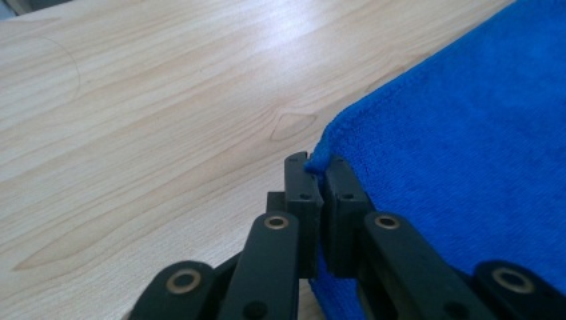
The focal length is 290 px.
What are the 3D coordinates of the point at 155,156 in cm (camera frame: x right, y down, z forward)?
(-6.7, -0.2, 15.1)

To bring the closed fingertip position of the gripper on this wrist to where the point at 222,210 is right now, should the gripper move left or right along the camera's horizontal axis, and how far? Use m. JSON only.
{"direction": "left", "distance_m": 0.039}

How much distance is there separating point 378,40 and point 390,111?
6.6cm

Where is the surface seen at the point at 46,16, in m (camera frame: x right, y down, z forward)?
(-0.169, -0.102, 0.205)

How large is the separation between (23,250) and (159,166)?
66 millimetres

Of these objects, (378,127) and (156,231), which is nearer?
(156,231)

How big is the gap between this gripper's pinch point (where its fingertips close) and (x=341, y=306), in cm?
4.6

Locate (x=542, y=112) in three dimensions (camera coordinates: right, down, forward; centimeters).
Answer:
(15.2, -2.8, 16.8)

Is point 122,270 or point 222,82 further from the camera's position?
point 222,82

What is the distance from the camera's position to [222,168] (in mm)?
149

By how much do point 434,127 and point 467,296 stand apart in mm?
134

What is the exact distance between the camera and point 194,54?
0.627 feet

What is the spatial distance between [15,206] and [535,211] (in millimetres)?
239

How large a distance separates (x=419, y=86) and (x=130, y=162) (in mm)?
172

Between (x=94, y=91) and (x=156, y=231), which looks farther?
(x=94, y=91)

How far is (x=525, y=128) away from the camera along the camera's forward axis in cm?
16.4

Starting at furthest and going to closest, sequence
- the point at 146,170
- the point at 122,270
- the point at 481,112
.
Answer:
the point at 481,112, the point at 146,170, the point at 122,270

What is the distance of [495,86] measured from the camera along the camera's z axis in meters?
0.179

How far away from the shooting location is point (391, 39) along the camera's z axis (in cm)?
20.5

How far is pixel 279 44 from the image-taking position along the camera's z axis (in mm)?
198

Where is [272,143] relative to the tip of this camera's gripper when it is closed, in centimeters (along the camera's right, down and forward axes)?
(-1.5, -1.7, 4.4)

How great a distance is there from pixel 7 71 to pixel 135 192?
0.415 feet

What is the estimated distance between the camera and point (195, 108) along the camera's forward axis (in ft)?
0.550

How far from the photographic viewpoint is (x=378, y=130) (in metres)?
0.164

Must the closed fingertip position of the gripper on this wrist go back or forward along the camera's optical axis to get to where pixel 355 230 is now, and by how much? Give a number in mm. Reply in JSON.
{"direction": "back", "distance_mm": 34}

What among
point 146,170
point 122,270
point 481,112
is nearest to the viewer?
point 122,270

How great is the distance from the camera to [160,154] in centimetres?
15.2
